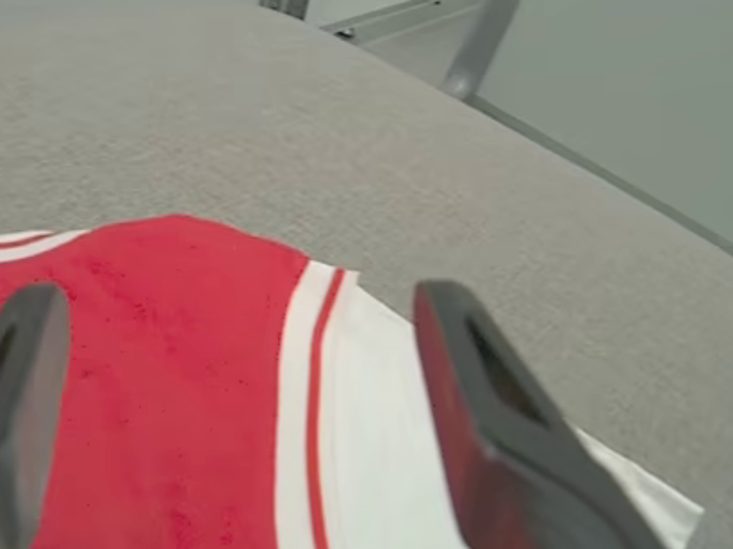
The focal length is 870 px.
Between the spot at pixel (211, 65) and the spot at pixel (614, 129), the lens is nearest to the spot at pixel (211, 65).
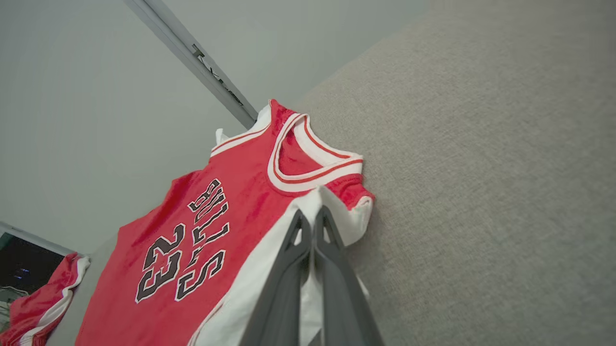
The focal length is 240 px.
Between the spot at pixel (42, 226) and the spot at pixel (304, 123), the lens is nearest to the spot at pixel (304, 123).
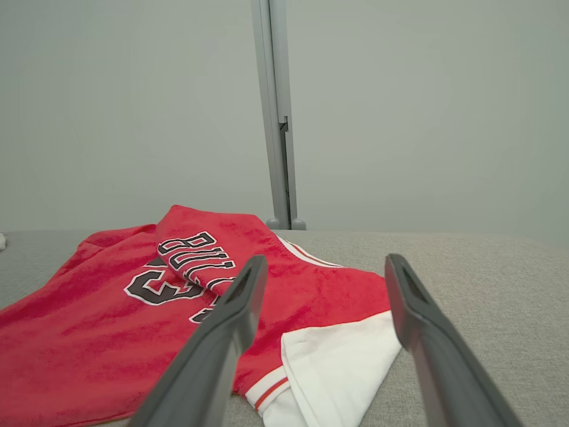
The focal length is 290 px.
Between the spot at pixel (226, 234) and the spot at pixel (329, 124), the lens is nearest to the spot at pixel (226, 234).
